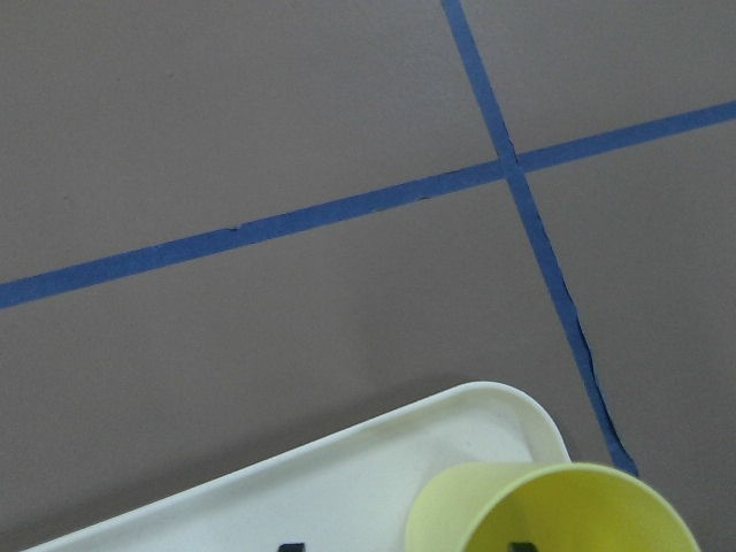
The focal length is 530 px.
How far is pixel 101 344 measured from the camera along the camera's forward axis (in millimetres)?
212

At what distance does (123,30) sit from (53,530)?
210 millimetres

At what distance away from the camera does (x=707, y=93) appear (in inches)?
11.35

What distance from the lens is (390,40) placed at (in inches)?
10.32

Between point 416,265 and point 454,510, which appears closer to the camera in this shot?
point 454,510

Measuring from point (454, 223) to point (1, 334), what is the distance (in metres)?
0.193

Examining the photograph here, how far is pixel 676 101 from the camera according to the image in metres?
0.284

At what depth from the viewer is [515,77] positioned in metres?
0.270

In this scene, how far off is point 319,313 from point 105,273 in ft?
0.291

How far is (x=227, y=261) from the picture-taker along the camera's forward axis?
227 mm

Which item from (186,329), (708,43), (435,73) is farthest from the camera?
(708,43)

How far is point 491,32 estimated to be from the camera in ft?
0.896

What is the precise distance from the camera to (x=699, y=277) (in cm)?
26.4

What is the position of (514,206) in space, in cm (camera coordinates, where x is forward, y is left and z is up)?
(25.5, -7.0, 3.5)

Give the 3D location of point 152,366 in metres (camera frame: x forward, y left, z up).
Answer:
(0.214, 0.086, -0.035)

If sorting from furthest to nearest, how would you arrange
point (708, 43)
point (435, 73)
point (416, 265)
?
point (708, 43)
point (435, 73)
point (416, 265)

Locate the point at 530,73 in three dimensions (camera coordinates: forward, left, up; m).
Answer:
(0.272, -0.082, 0.105)

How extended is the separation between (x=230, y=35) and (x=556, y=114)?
16.3 centimetres

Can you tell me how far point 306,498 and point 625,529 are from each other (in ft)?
0.384

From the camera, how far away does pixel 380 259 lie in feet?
0.782

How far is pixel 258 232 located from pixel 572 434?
0.538 feet

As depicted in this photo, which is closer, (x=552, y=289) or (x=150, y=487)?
(x=150, y=487)
